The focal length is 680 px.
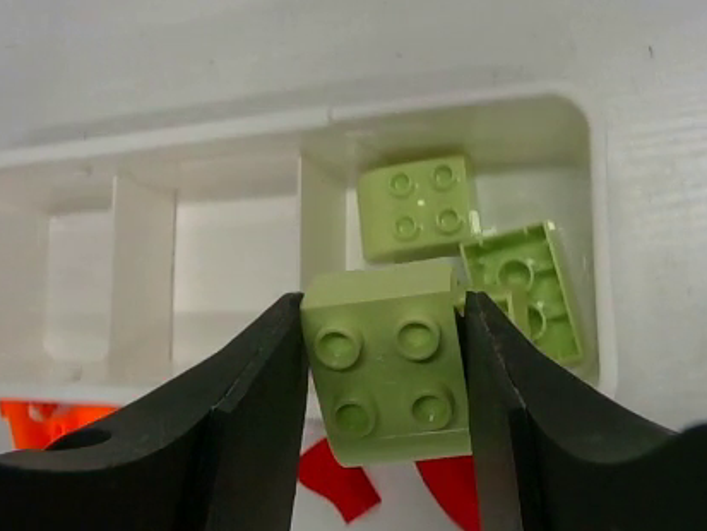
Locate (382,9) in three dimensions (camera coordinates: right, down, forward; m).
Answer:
(0.012, -0.109, 0.282)

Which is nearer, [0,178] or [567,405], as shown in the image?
[567,405]

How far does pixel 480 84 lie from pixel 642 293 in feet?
0.332

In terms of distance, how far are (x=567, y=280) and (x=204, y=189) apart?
16.3cm

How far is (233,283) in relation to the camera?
0.988 feet

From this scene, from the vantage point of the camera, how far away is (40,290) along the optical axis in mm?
347

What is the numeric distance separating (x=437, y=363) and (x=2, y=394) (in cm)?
20.4

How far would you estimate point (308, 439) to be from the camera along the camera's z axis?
10.82 inches

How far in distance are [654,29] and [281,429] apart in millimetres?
205

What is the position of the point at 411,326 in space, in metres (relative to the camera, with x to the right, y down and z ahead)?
(0.012, 0.012, 0.137)

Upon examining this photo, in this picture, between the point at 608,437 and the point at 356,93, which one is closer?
the point at 608,437

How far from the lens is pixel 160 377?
0.985 feet

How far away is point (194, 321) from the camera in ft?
1.012

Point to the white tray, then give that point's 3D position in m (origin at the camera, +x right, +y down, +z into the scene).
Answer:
[596, 199], at (0.067, -0.018, 0.182)

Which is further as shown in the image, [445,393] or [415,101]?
[415,101]

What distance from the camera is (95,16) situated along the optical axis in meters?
0.355

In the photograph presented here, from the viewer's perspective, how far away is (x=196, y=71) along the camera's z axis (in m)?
0.324

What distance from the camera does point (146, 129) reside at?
334 mm
